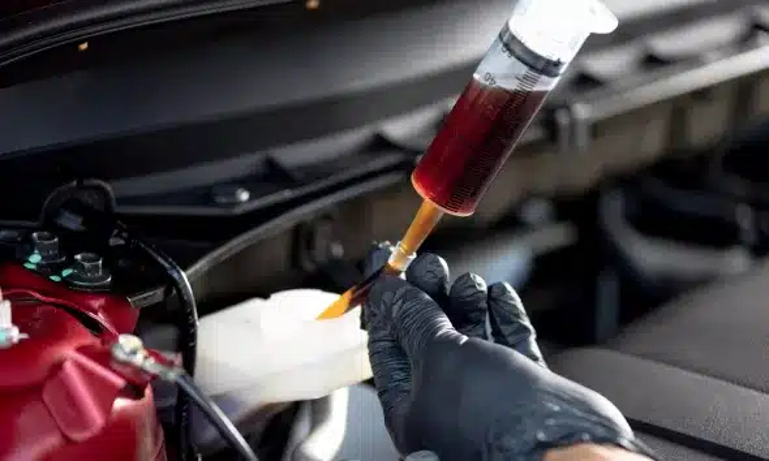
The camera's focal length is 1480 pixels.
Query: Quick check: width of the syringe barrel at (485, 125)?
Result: To fit around the syringe barrel at (485, 125), the fingers should spread 3.3cm.
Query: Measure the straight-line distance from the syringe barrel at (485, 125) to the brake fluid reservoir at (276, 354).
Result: Between the syringe barrel at (485, 125) and the brake fluid reservoir at (276, 354), the distance is 15.0cm.
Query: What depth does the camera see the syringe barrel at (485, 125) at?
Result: The syringe barrel at (485, 125) lies at roughly 67.1cm from the camera.
